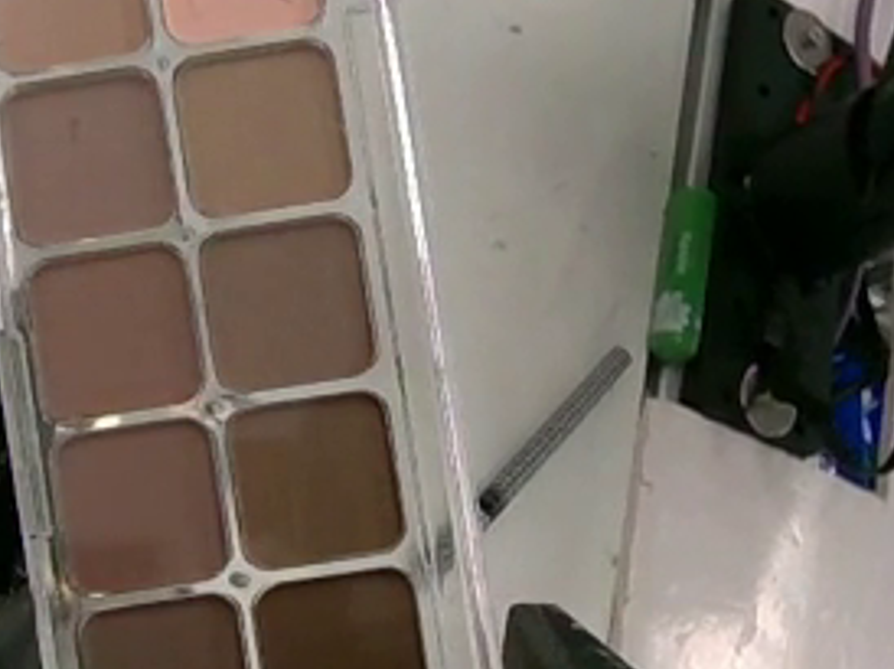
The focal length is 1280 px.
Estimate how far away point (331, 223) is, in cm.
14.7
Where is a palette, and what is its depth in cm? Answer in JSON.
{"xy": [249, 520], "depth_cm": 14.6}
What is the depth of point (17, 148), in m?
0.147
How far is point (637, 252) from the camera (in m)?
0.498
